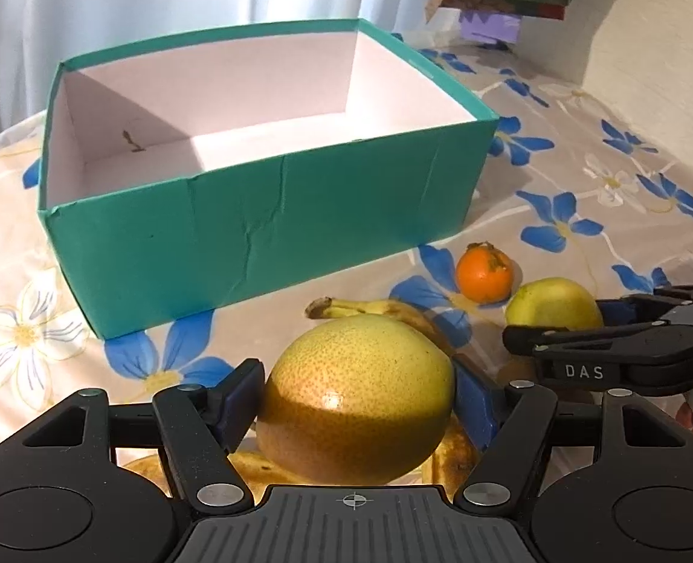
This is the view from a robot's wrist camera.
- Work out how far the teal box at (261, 225) is from the camera's viewpoint. Answer in cm. Answer in JSON.
- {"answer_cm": 24.9}
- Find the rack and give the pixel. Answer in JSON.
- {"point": null}
- How far from the camera would you say the point at (377, 534) is in cm? Answer in JSON.
- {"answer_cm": 5.6}
- Work out how far the point at (323, 355) is from the camera's viewpoint. Answer in cm. Answer in JSON.
- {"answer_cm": 11.7}
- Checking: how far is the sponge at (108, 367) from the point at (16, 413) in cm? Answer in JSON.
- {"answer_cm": null}
